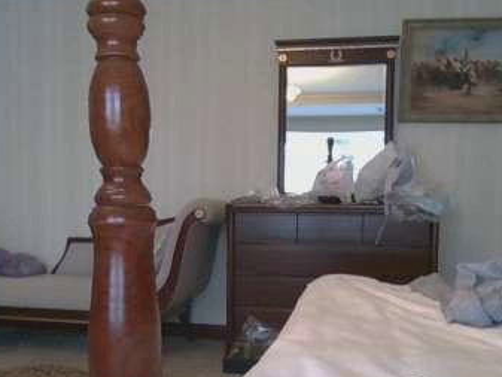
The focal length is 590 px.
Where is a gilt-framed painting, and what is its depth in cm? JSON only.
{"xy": [471, 70], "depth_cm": 349.3}
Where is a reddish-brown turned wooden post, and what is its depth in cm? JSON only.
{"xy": [122, 324], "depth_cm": 76.0}
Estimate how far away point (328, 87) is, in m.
3.614
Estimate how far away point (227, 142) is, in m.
3.794
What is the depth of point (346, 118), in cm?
361.0
